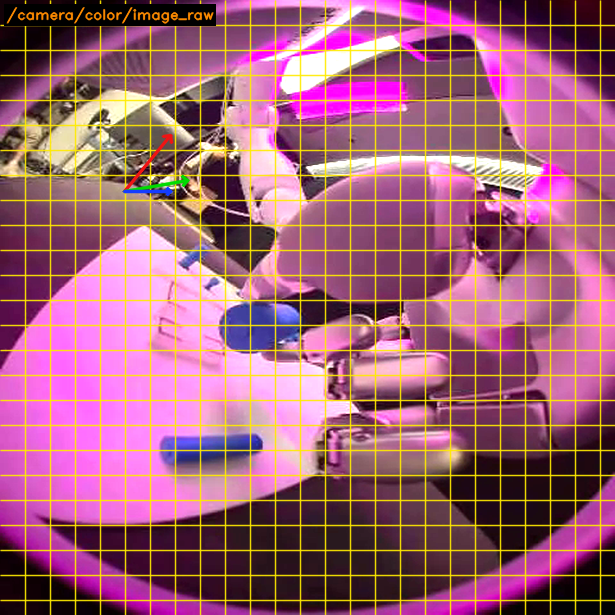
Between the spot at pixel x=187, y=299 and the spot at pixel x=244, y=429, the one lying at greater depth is the spot at pixel x=187, y=299.
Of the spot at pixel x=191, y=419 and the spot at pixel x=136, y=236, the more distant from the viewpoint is the spot at pixel x=136, y=236.
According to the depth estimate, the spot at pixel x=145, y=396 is 75 millimeters from the camera.
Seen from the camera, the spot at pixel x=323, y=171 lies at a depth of 2623 millimeters.
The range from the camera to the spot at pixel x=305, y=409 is 189 millimeters.
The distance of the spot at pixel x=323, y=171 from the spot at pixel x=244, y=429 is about 3761 millimeters.
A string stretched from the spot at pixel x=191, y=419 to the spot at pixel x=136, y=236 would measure 258 millimeters.
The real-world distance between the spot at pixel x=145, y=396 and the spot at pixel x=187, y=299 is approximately 105 millimeters.
